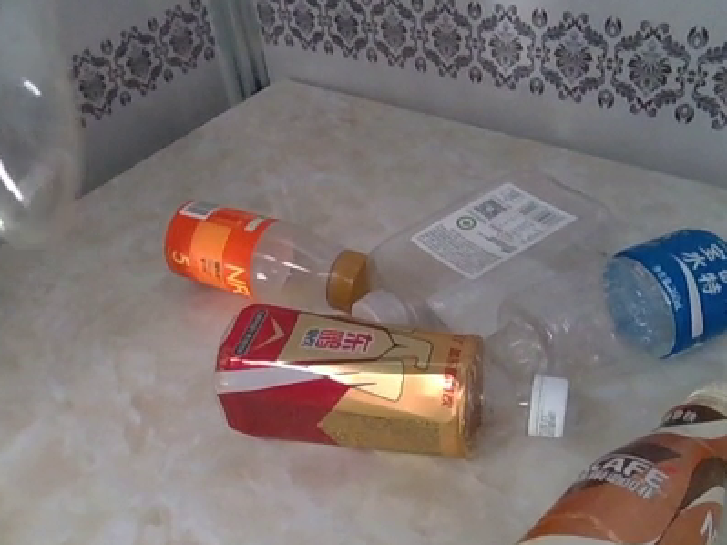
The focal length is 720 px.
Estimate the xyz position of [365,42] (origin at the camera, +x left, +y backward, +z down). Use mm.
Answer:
(0, -726, -225)

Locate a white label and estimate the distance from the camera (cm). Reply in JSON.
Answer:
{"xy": [498, 236], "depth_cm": 45.9}

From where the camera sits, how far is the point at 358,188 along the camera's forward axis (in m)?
0.620

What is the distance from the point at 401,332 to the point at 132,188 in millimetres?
401

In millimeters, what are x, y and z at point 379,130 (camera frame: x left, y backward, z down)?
(-14, -698, -134)

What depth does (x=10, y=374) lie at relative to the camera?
489 millimetres

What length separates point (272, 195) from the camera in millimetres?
633

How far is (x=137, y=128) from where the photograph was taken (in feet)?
2.552

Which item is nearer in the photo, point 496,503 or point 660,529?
point 660,529

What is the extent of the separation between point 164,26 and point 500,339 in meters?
0.541

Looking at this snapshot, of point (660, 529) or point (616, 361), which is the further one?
point (616, 361)

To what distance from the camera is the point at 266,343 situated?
0.385m

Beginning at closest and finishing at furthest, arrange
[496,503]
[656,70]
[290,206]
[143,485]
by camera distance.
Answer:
[496,503] < [143,485] < [656,70] < [290,206]

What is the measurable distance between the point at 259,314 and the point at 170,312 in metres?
0.144

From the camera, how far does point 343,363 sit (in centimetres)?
36.8

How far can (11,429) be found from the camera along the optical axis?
0.445 metres

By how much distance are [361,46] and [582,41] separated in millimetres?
232

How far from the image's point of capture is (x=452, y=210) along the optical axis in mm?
482
